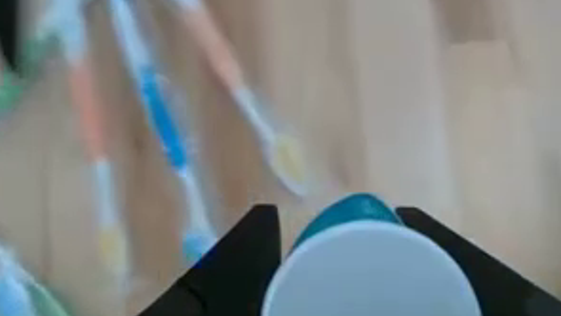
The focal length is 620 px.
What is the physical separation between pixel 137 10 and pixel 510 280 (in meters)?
0.312

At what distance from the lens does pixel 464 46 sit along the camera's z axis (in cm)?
32.9

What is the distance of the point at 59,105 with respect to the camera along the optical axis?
34.9 cm

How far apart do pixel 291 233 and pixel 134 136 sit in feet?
0.336

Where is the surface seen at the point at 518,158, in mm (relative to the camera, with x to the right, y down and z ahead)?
(123, 0, 319)

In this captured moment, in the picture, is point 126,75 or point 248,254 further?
point 126,75

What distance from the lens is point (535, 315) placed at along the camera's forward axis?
6.7cm

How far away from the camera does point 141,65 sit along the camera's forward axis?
34.6cm

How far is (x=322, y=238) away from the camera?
7.1 cm

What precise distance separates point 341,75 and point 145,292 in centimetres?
15.6

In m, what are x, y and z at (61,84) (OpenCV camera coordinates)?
(-0.125, -0.042, 0.351)

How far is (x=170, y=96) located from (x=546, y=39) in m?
0.205

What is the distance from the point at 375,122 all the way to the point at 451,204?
5.8 centimetres

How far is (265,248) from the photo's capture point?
8.8cm

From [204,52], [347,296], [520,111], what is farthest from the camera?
[204,52]

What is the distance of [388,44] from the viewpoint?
0.333m

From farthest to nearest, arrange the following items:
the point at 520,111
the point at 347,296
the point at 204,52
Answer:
the point at 204,52 > the point at 520,111 > the point at 347,296

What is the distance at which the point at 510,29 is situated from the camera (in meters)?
0.327

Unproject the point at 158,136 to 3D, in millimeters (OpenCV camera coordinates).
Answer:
(-67, -12, 341)

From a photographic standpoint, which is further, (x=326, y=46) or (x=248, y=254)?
(x=326, y=46)

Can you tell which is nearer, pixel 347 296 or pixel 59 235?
pixel 347 296

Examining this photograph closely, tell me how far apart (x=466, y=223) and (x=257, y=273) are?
259 millimetres

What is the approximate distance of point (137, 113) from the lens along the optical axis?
344 mm
